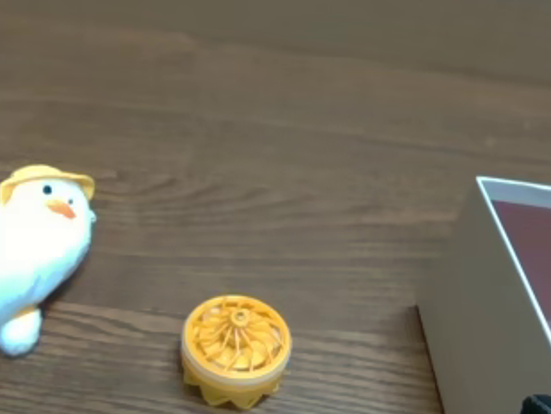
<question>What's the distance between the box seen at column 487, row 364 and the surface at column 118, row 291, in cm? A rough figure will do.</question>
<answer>19 centimeters</answer>
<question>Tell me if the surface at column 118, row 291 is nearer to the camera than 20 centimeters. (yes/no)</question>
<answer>no</answer>
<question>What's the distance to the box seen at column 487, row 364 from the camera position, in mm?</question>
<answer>247 millimeters</answer>
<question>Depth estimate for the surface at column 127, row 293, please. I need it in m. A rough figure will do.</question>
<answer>0.31 meters</answer>
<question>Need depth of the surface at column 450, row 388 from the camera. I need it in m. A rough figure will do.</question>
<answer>0.28 meters</answer>
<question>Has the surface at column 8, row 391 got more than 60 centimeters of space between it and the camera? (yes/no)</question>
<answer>no</answer>
